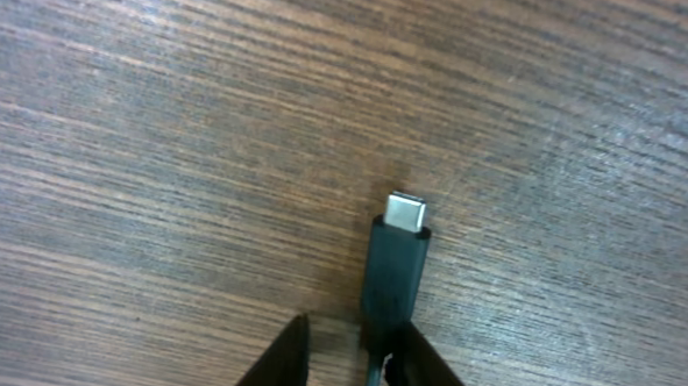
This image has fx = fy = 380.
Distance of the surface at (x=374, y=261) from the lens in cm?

The distance between the lens and the surface at (x=374, y=261) is 8.1 cm.

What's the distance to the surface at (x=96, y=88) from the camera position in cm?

Along the camera's viewing axis, the surface at (x=96, y=88) is 7.1 cm out.

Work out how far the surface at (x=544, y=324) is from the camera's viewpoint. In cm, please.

From where the picture was taken, the surface at (x=544, y=324) is about 9.0 cm away.

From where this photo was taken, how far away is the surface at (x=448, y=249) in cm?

The depth of the surface at (x=448, y=249) is 8.2 cm.

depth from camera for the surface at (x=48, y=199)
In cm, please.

The surface at (x=48, y=199) has a depth from the camera of 8.1 cm.

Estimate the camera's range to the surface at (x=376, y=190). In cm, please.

In this image, the depth of the surface at (x=376, y=190) is roughly 7.7 cm.

